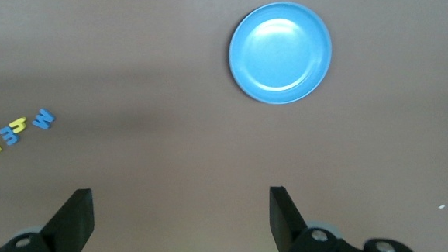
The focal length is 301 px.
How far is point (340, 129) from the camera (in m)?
0.633
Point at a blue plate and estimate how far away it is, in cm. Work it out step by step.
Location: (281, 52)
Opposite edges: (227, 53), (331, 53)
Size in the image = 331 - 227 = 104 px
Real size: about 19.9 cm
Distance from the camera = focal length * real size / size in the image = 301 * 19.9 / 104 = 57.6 cm
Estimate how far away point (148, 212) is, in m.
0.658
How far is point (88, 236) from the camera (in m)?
0.144
